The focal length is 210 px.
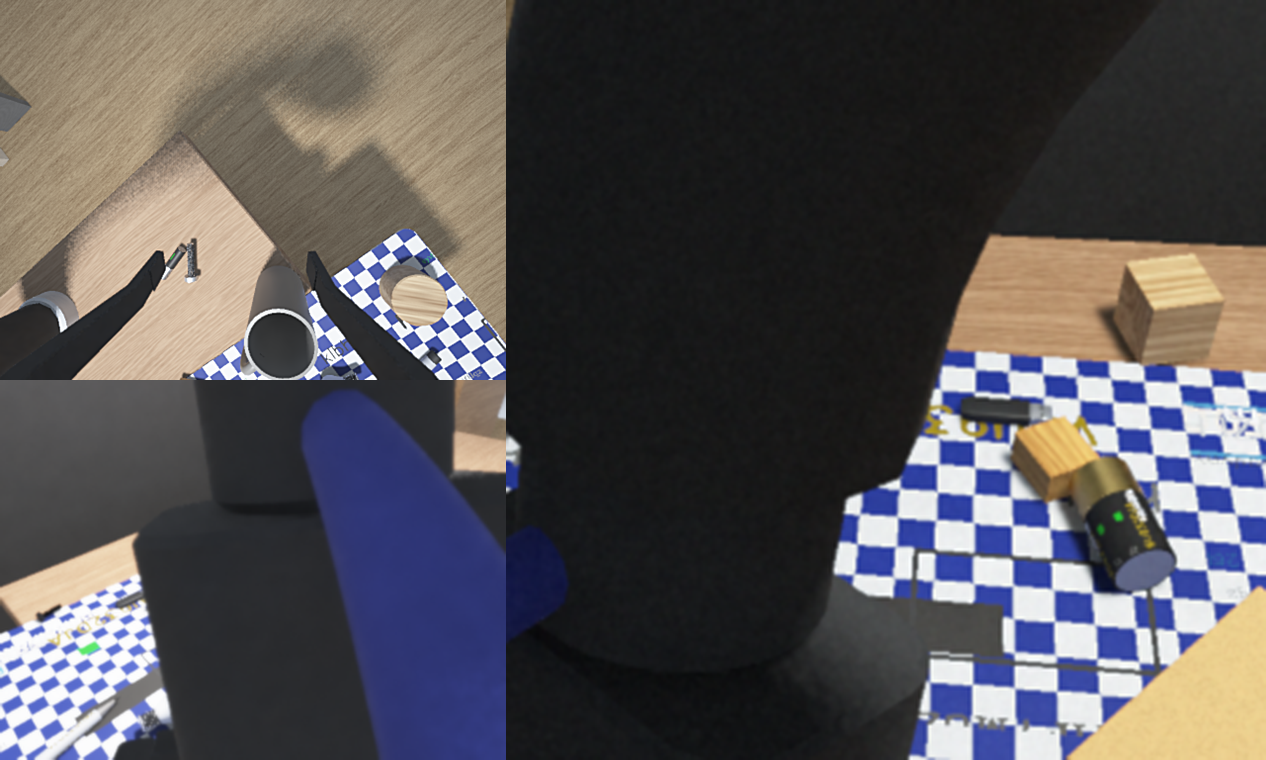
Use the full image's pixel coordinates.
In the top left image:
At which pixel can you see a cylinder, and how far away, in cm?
[413, 295], 23.9 cm

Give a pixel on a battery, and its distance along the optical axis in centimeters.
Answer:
(174, 261), 29.5 centimeters

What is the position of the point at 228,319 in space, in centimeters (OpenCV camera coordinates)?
(-3.6, 18.5, 30.1)

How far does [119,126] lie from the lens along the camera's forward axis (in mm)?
991

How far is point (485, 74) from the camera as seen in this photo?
81.5cm

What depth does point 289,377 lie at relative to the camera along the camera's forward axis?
18.6 centimetres

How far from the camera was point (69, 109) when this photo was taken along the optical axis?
1020 millimetres

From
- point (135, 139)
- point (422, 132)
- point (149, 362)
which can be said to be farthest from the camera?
point (135, 139)

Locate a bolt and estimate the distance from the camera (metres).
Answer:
(191, 264), 0.293 metres

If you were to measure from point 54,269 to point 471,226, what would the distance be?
1.271 metres

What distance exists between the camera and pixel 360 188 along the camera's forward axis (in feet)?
2.860

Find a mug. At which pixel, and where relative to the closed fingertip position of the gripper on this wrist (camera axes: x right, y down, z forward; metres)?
(279, 333), offset (0.041, 0.123, 0.116)

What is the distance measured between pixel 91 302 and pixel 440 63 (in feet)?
4.276

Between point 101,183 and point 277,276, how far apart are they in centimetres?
107.5

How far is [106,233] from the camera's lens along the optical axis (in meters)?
0.321

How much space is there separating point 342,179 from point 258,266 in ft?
2.316

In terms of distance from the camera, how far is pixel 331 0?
0.877m

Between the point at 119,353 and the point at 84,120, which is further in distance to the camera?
the point at 84,120

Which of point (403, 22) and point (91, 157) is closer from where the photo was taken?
point (403, 22)

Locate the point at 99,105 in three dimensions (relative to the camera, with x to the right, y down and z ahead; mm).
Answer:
(-733, -403, 1002)

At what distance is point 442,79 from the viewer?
83.2cm
